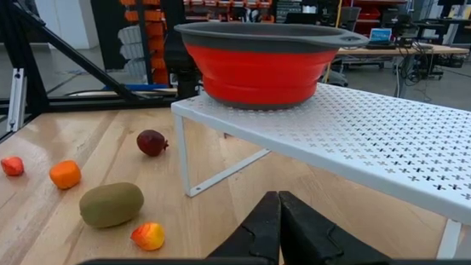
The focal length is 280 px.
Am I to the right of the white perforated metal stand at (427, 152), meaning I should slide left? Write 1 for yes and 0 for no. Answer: 0
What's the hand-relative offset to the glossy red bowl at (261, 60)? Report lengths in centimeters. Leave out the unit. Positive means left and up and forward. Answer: +0.1, +4.8, +16.5
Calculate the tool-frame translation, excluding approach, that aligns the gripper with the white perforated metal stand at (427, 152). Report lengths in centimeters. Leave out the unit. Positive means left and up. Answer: -13.4, -2.1
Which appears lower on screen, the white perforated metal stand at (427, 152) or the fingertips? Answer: the fingertips
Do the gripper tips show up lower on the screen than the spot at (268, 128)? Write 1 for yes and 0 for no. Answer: 1
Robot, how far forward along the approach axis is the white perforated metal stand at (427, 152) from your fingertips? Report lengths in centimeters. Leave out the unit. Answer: 11.4
